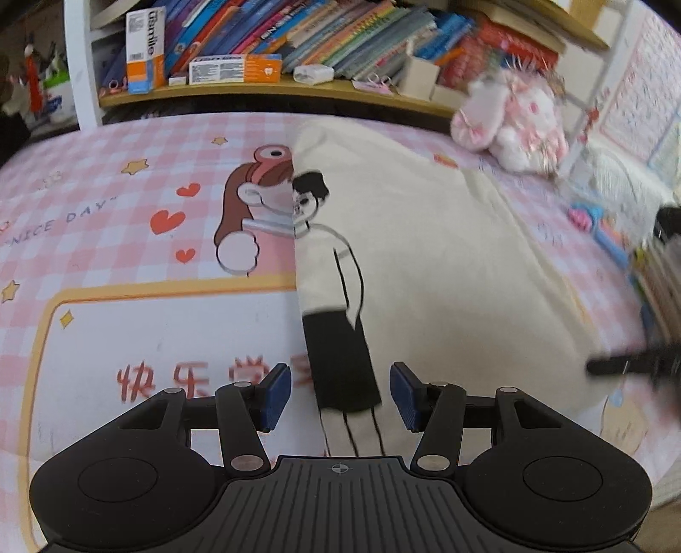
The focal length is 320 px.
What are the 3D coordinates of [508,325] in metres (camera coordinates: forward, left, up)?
(0.219, -0.129, -0.028)

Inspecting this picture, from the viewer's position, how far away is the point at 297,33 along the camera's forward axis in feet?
1.283

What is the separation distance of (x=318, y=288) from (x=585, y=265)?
36.2cm

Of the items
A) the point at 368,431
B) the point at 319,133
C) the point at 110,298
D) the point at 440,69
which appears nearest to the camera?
the point at 368,431

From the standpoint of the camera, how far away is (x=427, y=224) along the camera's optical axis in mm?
270

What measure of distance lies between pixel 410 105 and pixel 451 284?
14.83 inches

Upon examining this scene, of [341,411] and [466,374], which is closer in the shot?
[341,411]

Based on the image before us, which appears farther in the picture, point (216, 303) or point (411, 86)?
point (411, 86)

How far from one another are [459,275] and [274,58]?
423 mm

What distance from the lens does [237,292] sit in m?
0.210

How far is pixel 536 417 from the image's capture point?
73mm

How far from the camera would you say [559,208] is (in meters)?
0.414

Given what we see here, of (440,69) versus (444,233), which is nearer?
(444,233)

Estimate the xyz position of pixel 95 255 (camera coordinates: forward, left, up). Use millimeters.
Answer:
(205, 205, 28)

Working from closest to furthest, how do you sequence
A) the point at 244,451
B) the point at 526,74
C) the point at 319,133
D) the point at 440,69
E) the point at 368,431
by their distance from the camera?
the point at 244,451, the point at 368,431, the point at 319,133, the point at 526,74, the point at 440,69

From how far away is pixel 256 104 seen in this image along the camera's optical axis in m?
0.442

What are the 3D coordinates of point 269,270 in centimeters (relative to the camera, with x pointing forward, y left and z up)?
(22.8, 5.3, 1.3)

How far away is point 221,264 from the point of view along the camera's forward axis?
224 millimetres

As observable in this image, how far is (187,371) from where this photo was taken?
0.548 ft

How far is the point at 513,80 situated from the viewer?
1.228 feet

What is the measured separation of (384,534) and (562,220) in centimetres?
50.5

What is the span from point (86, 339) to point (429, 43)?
63.2 centimetres

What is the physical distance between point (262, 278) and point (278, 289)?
0.016m
